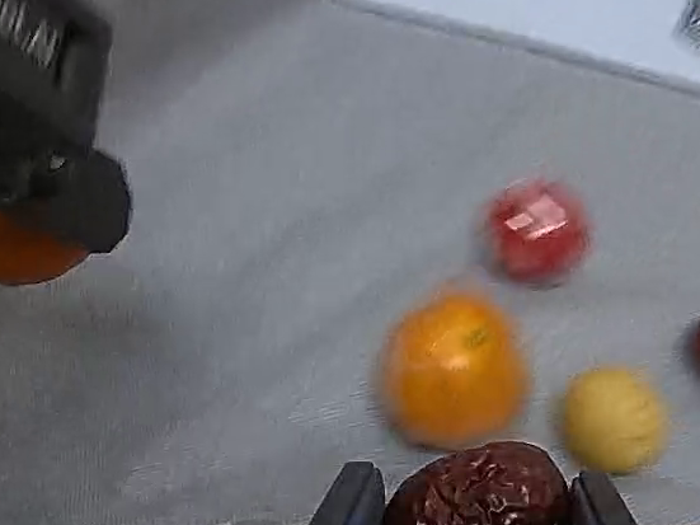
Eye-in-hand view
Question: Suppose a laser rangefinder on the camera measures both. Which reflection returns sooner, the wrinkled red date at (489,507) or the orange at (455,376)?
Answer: the wrinkled red date

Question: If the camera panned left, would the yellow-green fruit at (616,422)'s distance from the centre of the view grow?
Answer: yes

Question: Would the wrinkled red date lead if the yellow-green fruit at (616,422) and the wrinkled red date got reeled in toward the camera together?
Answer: yes

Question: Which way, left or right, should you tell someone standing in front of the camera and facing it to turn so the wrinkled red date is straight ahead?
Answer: left

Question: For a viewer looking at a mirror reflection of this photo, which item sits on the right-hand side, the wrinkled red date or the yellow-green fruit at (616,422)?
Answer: the wrinkled red date

